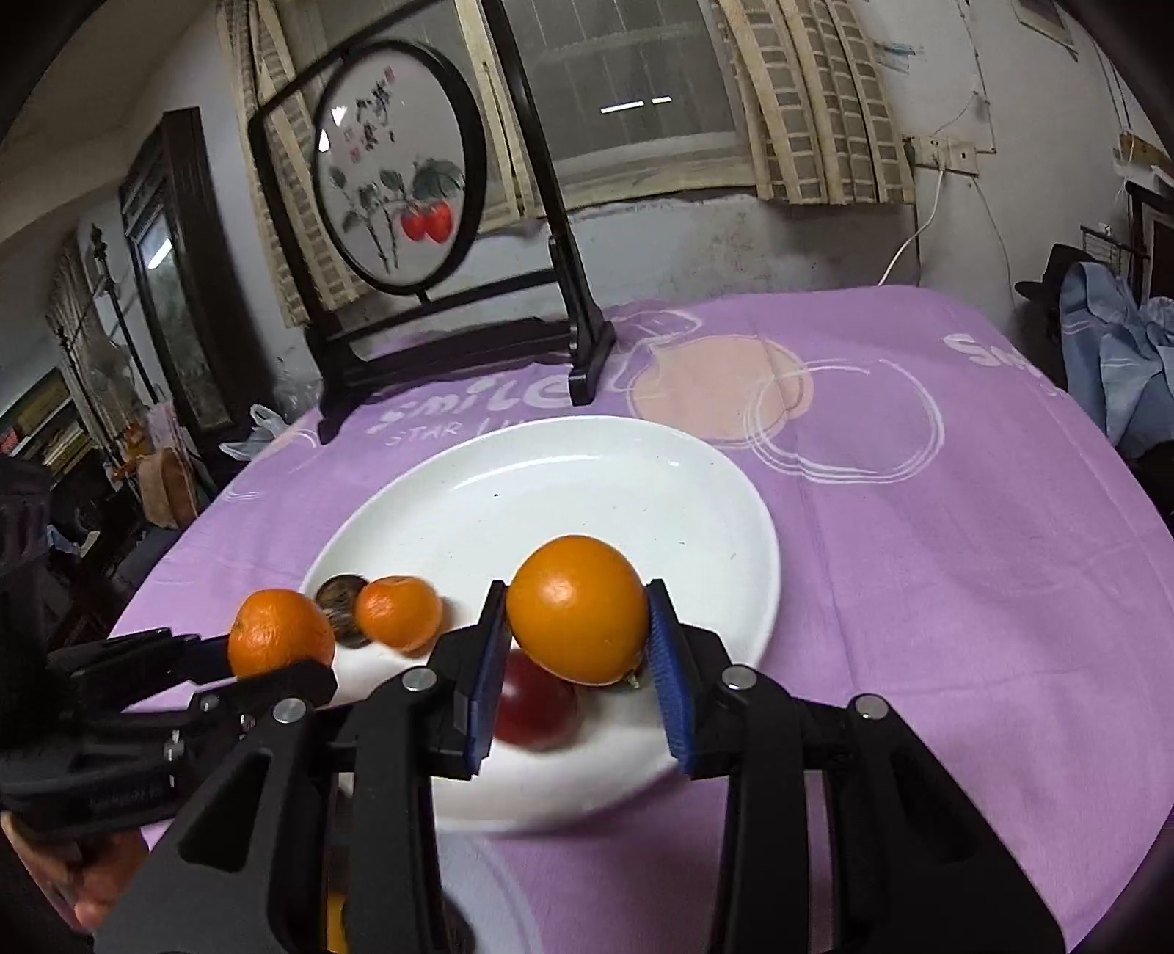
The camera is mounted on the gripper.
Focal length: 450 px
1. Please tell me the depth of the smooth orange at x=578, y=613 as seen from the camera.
98 mm
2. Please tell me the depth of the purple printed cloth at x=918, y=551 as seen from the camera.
171 mm
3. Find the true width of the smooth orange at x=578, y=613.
34 mm
